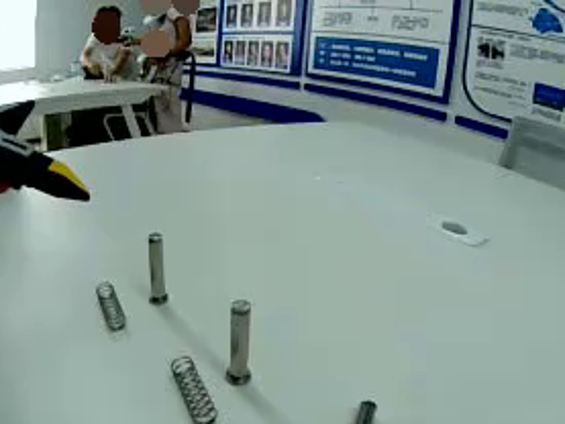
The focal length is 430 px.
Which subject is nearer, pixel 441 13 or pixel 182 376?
pixel 182 376

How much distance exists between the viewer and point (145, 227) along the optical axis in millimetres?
479

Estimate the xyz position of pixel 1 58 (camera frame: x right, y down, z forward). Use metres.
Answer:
(-2.788, -1.636, 3.464)

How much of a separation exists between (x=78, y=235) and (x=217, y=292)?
0.653ft

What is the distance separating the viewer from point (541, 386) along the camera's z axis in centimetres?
26.7

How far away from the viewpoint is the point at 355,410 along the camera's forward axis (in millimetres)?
244

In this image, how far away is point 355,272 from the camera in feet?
1.37

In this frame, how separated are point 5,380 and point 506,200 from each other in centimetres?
80.6

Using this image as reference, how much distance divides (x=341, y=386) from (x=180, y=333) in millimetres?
124

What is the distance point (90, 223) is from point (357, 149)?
2.158 feet

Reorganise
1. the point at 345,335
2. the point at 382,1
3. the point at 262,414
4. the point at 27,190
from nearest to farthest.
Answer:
the point at 262,414 < the point at 345,335 < the point at 27,190 < the point at 382,1

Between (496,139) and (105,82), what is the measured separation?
7.862 ft

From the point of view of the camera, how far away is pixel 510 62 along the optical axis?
1.91 meters

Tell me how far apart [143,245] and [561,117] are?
2.10 m

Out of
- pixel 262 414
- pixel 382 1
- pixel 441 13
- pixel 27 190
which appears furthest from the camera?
pixel 382 1

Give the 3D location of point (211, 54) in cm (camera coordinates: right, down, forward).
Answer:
(-67.7, -154.7, 395.0)

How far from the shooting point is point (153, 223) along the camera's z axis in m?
0.49

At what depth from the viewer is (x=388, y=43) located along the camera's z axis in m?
2.47

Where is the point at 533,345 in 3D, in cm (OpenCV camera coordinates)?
(22.0, 11.0, 31.6)

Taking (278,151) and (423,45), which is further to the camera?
(423,45)

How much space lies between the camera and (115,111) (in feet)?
7.87

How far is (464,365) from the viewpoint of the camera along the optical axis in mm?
289
